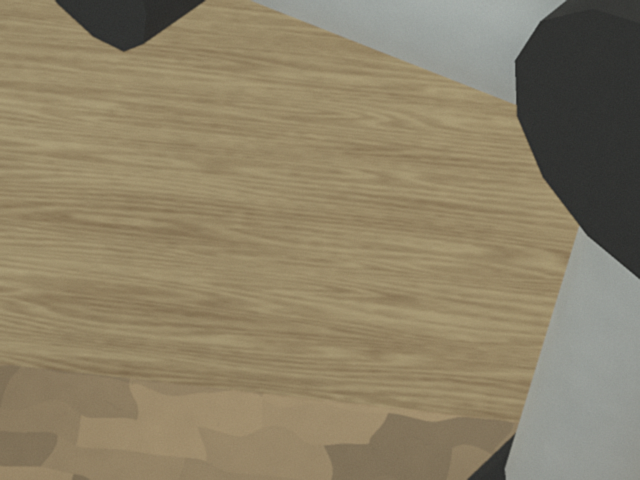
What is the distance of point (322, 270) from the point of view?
5.349 feet

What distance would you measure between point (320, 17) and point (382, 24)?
0.028 meters

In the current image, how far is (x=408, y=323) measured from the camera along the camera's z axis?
1595 mm

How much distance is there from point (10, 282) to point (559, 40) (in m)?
1.366

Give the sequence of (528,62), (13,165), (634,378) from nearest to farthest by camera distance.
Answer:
(528,62) < (634,378) < (13,165)

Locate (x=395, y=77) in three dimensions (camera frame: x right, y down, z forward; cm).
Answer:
(9.9, -21.3, 177.9)

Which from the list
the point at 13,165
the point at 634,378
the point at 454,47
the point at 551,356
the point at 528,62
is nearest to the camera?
the point at 528,62

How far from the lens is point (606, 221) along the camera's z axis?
1.172 feet

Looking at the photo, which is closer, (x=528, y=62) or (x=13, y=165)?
(x=528, y=62)

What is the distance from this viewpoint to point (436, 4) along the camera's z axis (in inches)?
14.29

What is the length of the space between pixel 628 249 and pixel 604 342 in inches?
3.12

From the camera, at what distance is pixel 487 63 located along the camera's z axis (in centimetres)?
36.3

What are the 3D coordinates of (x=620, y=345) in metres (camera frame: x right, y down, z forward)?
(0.094, 0.033, 0.424)

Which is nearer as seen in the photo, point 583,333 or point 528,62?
point 528,62

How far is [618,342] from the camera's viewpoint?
1.391 feet

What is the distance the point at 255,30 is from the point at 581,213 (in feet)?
4.875

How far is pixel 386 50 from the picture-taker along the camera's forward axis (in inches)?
15.54

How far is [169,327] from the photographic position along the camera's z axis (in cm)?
158.9

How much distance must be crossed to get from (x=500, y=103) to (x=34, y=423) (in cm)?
107.2

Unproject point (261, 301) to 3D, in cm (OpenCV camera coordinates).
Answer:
(-6.9, 7.3, 160.8)

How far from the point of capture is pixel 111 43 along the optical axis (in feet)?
1.512
